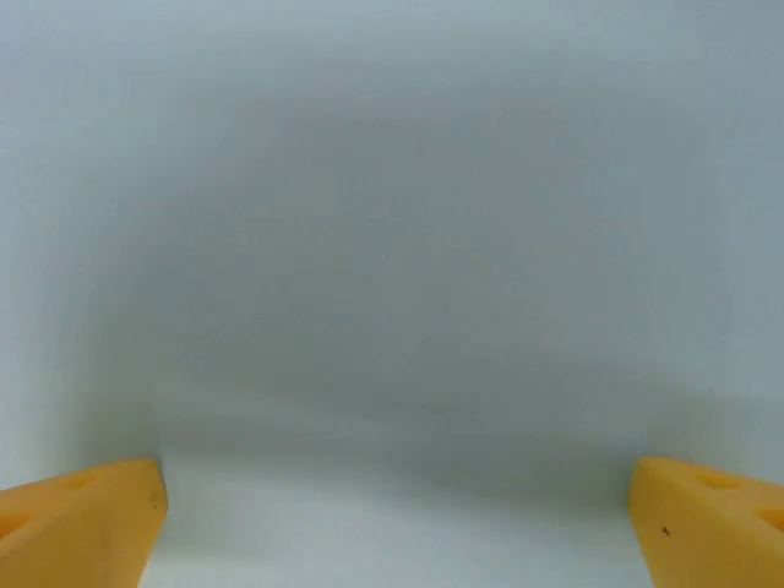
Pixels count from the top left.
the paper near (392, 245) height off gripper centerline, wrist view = Up 4.4 cm.
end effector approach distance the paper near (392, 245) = 1.3 cm.
